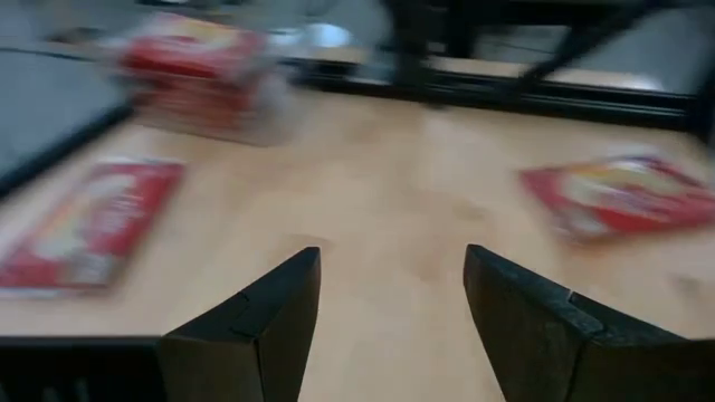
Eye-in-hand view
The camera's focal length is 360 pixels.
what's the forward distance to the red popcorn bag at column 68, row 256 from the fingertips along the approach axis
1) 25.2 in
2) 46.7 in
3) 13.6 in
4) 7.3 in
4)
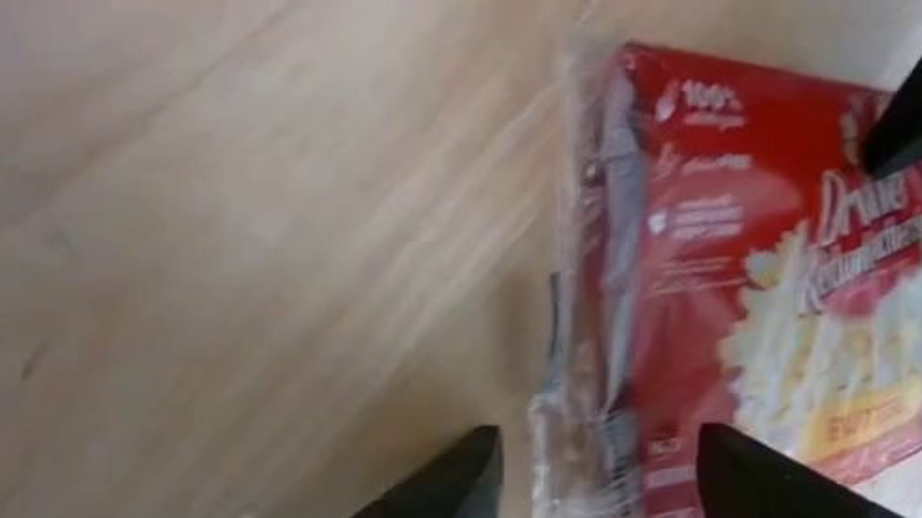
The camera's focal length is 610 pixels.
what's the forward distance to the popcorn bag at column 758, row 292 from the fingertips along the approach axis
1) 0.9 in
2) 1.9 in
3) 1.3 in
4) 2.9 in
3)
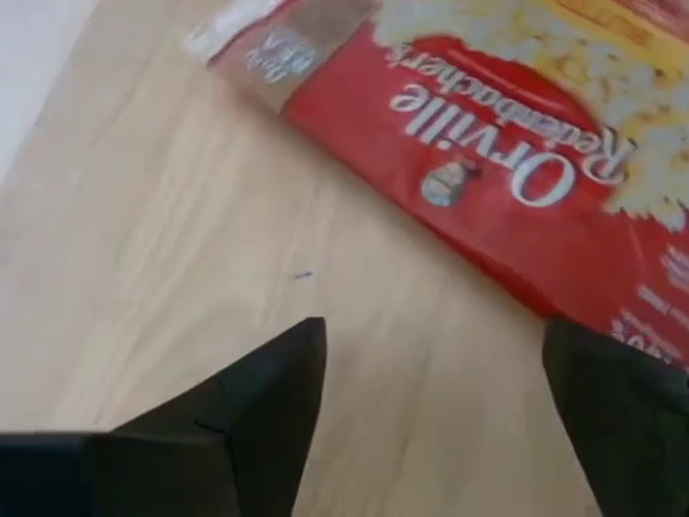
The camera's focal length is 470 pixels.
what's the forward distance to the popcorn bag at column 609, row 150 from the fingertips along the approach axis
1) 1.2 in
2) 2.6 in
1)
